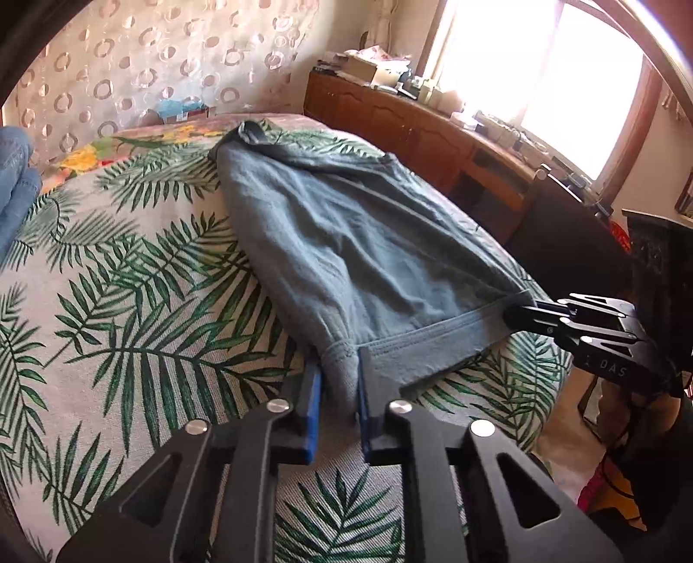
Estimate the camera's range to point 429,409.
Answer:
13.4 cm
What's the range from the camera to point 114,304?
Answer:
12.5 cm
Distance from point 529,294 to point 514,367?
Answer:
5.8 cm
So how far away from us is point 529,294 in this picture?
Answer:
17.0 cm
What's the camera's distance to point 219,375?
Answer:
12.0 cm
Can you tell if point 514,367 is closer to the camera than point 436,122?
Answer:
Yes
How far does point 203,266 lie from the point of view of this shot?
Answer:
16.1 cm
